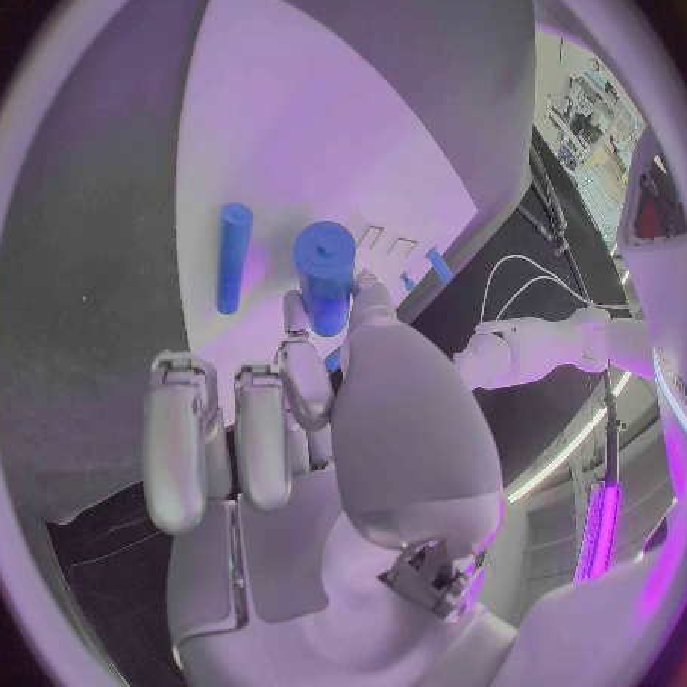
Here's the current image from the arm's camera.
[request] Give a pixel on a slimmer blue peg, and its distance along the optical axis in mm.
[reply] column 234, row 255, 78 mm
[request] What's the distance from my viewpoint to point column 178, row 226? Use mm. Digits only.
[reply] 65
